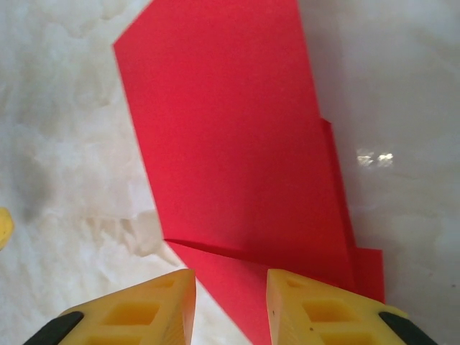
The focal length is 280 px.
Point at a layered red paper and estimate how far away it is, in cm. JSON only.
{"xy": [235, 139], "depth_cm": 10.0}
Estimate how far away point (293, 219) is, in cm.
9.0
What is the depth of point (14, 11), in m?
0.196
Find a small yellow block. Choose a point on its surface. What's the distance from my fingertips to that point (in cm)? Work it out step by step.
Where the fingertips would meet: pixel (232, 282), depth ≈ 9.3 cm
Small yellow block: pixel (7, 226), depth ≈ 17.0 cm
Ahead = object depth - fingertip depth = 17.0 - 9.3 = 7.7 cm
Right of the fingertips ≈ -13.6 cm
Down from the fingertips ≈ -0.5 cm
Straight-line distance = √(ahead² + right² + down²) = √(7.7² + (-13.6)² + (-0.5)²) = 15.6 cm
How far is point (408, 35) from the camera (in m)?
0.079
